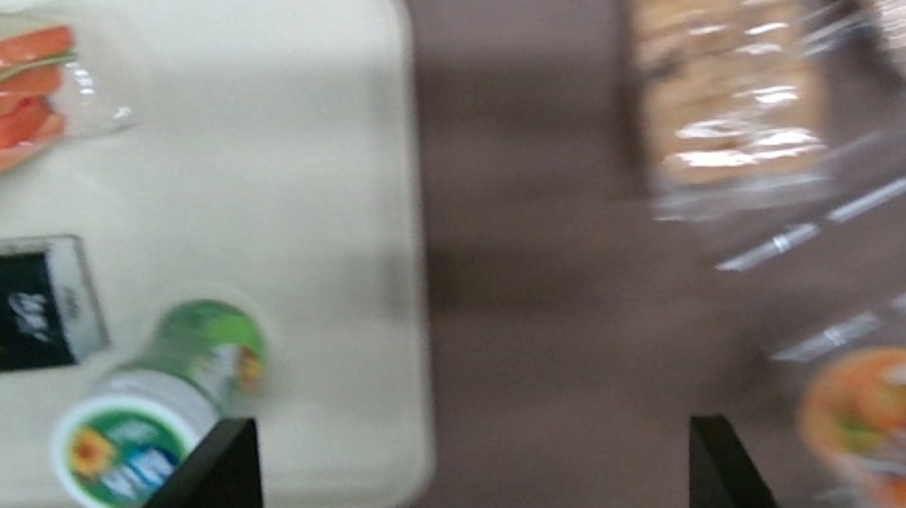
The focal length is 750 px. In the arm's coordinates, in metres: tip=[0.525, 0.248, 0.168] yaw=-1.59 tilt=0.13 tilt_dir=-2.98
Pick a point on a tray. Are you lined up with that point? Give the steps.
Tray: pixel (259, 186)
Going straight down, the gripper lands at: (497, 183)
Gap right in the picture ≈ -0.105 m
Gap up in the picture ≈ 0.003 m
Picture right, in the arm's axes = (cos(yaw), sin(yaw)) = (cos(-1.59), sin(-1.59)) = (-0.019, -1.000)
Picture up, in the arm's axes = (-sin(yaw), cos(yaw)) = (1.000, -0.019)
Move = gap right × picture right + gap up × picture up = -0.105 × (-0.019, -1.000) + 0.003 × (1.000, -0.019) = (0.005, 0.105) m
Goal = tip + move = (0.525, 0.248) + (0.005, 0.105) = (0.530, 0.353) m
Length of the move = √(0.005² + 0.105²) = 0.105 m
Lined up (within 0.02 m)? 0.105 ≥ 0.02, so no
